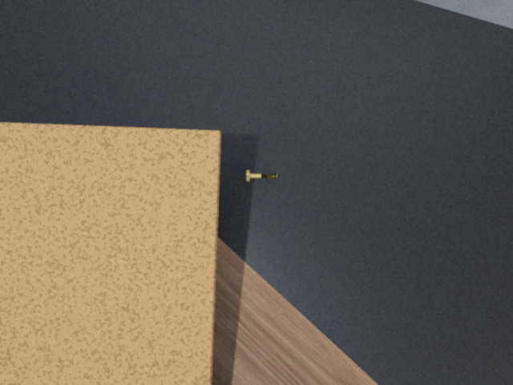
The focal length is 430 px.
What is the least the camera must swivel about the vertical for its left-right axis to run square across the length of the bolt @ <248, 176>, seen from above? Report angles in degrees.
88
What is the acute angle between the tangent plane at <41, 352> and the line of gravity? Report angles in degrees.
77
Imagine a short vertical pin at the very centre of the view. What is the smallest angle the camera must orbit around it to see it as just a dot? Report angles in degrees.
12
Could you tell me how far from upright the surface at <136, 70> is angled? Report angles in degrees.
90
